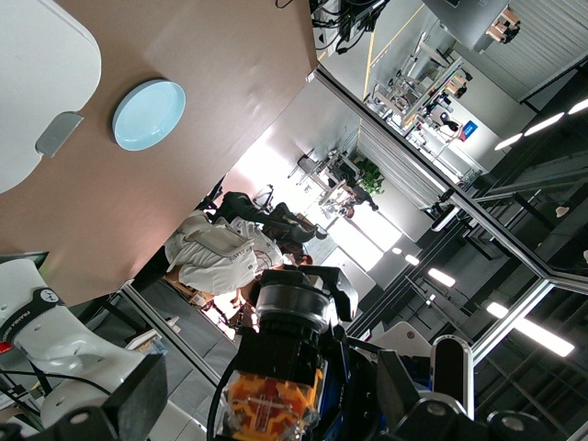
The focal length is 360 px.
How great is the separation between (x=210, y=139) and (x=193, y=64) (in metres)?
0.360

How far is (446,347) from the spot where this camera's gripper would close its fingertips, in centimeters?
18.7

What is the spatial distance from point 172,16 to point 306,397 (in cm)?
71.5

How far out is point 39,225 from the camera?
2.626ft

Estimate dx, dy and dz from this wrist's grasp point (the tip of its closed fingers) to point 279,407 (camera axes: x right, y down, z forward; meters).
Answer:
(0.001, 0.033, 0.021)

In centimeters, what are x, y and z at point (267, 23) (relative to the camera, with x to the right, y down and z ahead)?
(-7.7, -52.8, 92.9)

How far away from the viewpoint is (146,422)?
129mm

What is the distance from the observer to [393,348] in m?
0.323

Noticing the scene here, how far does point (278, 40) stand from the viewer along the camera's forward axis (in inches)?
40.90

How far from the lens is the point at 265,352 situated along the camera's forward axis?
203 mm

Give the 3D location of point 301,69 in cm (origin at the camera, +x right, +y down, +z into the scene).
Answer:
(1.8, -57.9, 132.5)

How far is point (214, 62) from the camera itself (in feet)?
2.858

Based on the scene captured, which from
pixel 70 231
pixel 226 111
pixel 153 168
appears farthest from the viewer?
pixel 226 111

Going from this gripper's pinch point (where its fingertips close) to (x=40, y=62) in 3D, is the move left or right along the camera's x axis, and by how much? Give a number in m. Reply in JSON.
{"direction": "left", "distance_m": 0.257}

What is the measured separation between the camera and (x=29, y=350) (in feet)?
2.471

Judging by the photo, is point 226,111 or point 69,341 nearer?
point 69,341

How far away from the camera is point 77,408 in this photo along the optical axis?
27.37 inches

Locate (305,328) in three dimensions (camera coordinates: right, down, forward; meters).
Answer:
(0.005, 0.062, 0.212)

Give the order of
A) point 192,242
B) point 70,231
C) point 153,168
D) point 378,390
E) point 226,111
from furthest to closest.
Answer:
point 192,242 > point 226,111 > point 153,168 > point 70,231 > point 378,390

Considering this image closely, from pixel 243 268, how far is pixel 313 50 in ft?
5.218

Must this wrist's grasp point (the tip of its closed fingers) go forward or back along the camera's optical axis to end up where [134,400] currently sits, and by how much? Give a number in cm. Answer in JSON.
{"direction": "back", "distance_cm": 4.5}

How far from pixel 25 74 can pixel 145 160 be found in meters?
0.595

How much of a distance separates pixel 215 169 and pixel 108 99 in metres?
0.685

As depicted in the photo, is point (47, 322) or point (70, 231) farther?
point (70, 231)

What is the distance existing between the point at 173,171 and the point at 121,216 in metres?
0.205

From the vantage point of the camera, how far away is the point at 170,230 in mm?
1466

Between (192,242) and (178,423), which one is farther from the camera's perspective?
(192,242)
